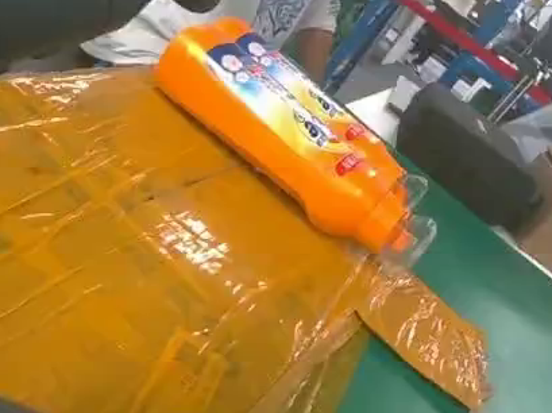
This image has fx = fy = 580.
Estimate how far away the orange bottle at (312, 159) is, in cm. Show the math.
Real size: about 29.5 cm
Edges: (167, 49), (425, 244)
Apparent size = sqrt((425 - 167)^2 + (244 - 49)^2) = 323 px
Distance from the camera = focal length * real size / apparent size = 580 * 29.5 / 323 = 53.0 cm
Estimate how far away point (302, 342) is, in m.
0.388
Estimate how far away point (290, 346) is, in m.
0.376
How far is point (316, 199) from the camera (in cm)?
49.8
